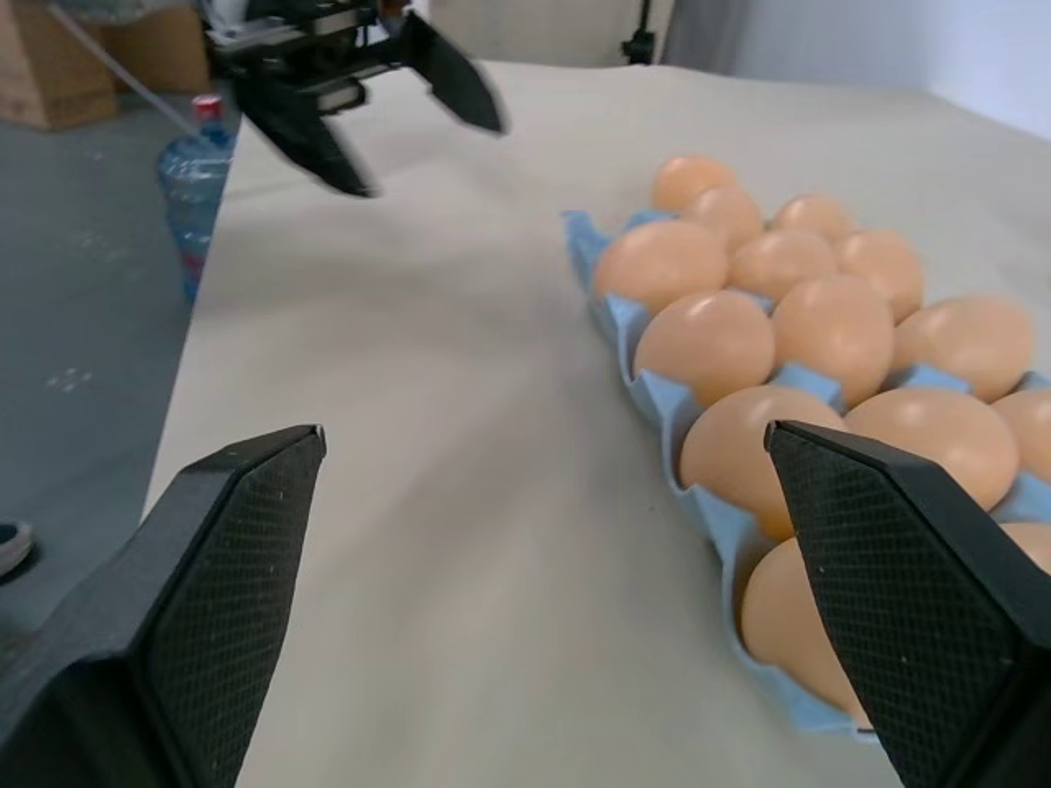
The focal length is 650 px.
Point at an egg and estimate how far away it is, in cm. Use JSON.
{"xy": [833, 324], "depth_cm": 22.1}
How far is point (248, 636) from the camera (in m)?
0.073
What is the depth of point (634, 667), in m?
0.162
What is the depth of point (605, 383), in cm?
25.8
